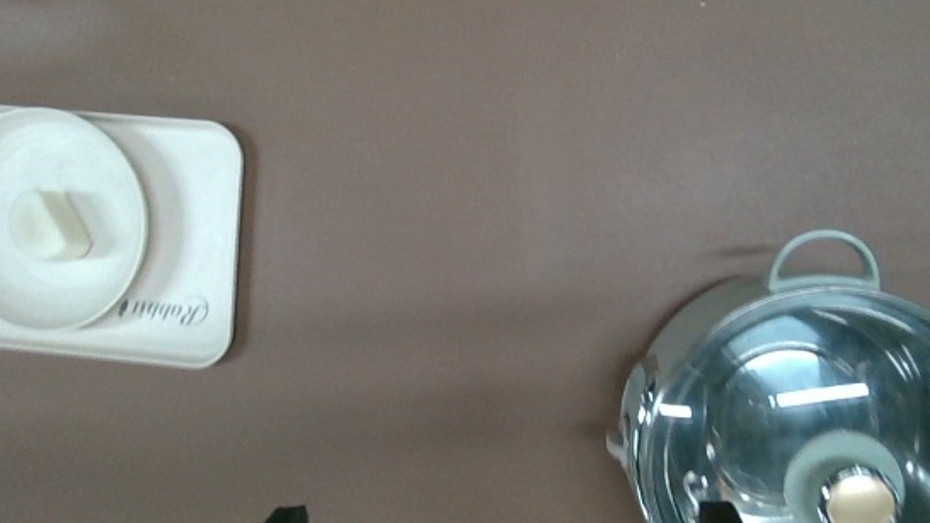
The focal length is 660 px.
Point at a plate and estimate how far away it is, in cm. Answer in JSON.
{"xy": [55, 154], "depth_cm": 59.3}
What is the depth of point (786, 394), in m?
0.521
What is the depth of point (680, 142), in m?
0.550
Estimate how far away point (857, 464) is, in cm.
38.2
